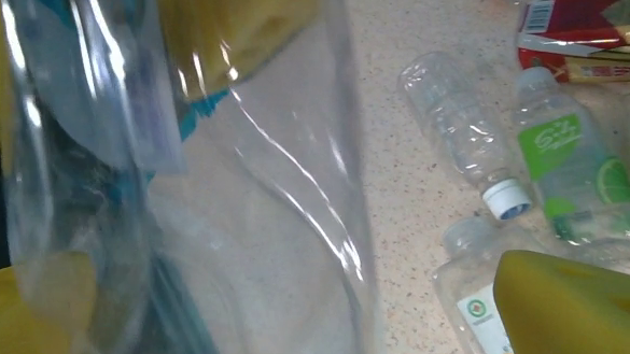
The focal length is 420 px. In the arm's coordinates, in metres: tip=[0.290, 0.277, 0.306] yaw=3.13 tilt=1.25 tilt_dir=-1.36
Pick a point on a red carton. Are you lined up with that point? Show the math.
Red carton: pixel (576, 32)
Where the gripper would land if lowered vertically: (293, 272)
Error right in the picture ≈ 0.125 m
Error up in the picture ≈ 0.234 m
Picture right, in the arm's axes = (cos(yaw), sin(yaw)) = (cos(3.13), sin(3.13)) = (-1.000, 0.012)
Picture up, in the arm's axes = (-sin(yaw), cos(yaw)) = (-0.012, -1.000)
Move = error right × picture right + error up × picture up = 0.125 × (-1.000, 0.012) + 0.234 × (-0.012, -1.000) = (-0.128, -0.233) m
Target = tip + move = (0.290, 0.277) + (-0.128, -0.233) = (0.162, 0.044) m
Length of the move = √((-0.128)² + (-0.233)²) = 0.266 m
Lined up (within 0.02 m)? 0.266 ≥ 0.02, so no
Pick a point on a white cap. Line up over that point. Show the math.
White cap: pixel (507, 199)
Where the gripper would land if lowered vertically: (293, 272)
Error right in the picture ≈ 0.030 m
Error up in the picture ≈ 0.130 m
Picture right, in the arm's axes = (cos(yaw), sin(yaw)) = (cos(3.13), sin(3.13)) = (-1.000, 0.012)
Picture up, in the arm's axes = (-sin(yaw), cos(yaw)) = (-0.012, -1.000)
Move = error right × picture right + error up × picture up = 0.030 × (-1.000, 0.012) + 0.130 × (-0.012, -1.000) = (-0.032, -0.130) m
Target = tip + move = (0.290, 0.277) + (-0.032, -0.130) = (0.258, 0.147) m
Length of the move = √((-0.032)² + (-0.130)²) = 0.134 m
Lined up before moving (within 0.02 m)? 0.134 ≥ 0.02, so no
